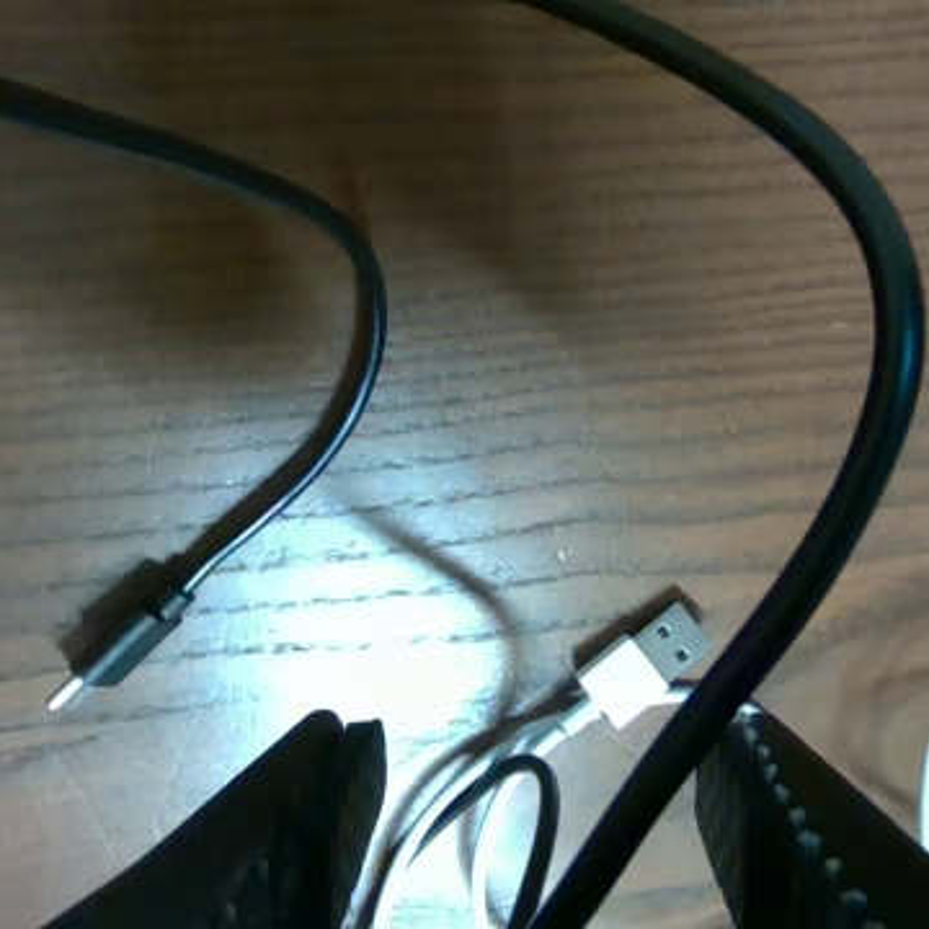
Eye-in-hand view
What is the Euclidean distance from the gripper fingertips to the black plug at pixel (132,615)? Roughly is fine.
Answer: Approximately 3 inches.
